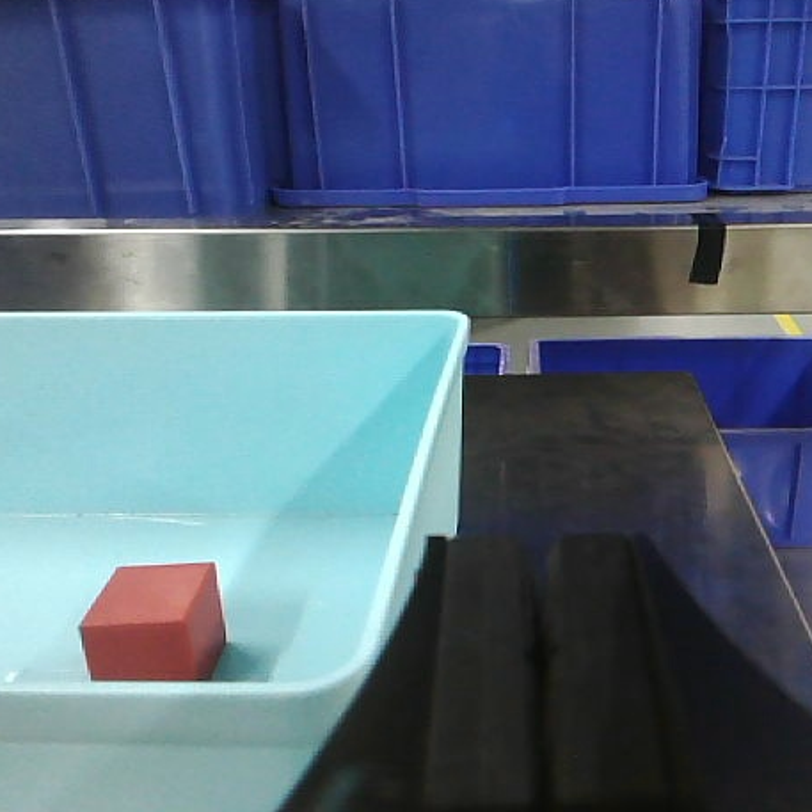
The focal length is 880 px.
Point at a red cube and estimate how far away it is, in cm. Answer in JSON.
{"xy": [153, 626], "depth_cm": 28.1}
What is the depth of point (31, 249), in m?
0.543
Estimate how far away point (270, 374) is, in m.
0.391
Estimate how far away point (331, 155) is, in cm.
70.1
